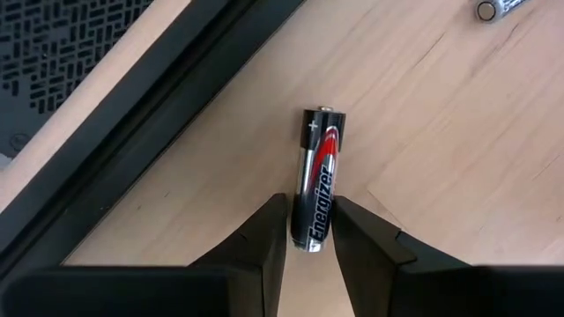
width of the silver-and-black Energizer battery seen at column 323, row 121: 0.012 m.
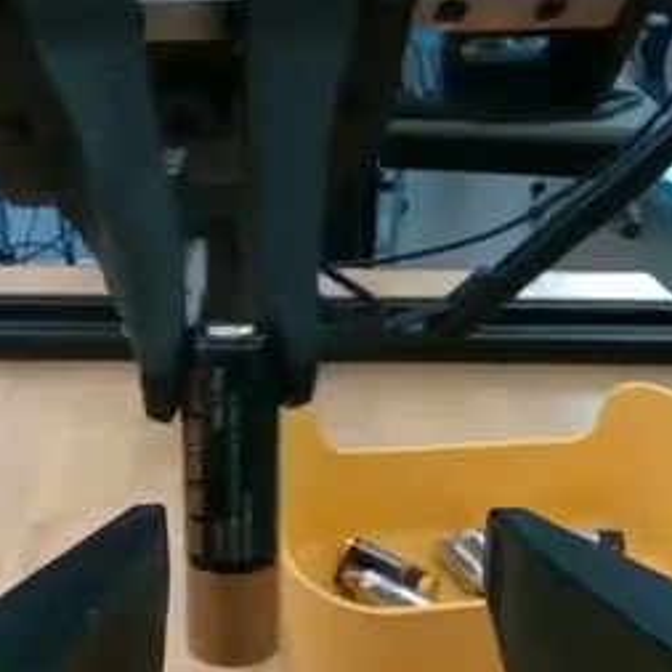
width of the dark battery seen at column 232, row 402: 0.013 m.
